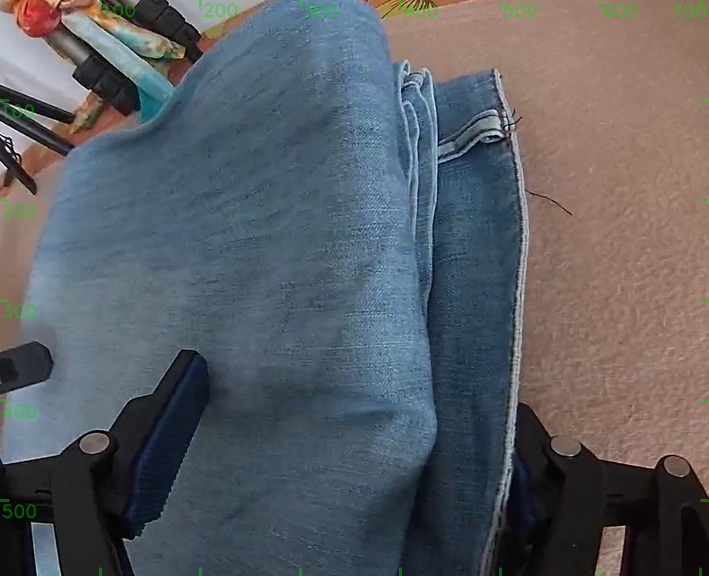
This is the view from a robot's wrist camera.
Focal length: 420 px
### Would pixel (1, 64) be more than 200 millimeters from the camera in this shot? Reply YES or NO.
YES

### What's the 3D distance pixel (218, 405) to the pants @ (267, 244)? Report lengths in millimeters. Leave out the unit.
49

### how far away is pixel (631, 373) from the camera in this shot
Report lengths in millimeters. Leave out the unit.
104

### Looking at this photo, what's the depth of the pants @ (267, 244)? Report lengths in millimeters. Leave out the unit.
119

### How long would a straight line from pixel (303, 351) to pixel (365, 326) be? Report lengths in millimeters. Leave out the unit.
18

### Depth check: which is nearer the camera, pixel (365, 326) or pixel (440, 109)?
pixel (365, 326)

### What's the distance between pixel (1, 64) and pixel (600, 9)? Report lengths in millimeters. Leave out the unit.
595

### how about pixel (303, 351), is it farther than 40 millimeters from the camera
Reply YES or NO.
YES

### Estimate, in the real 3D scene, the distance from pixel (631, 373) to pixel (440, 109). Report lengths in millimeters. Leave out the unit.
105

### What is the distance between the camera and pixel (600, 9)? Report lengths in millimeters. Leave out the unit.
141

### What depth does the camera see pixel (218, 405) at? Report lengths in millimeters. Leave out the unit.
114

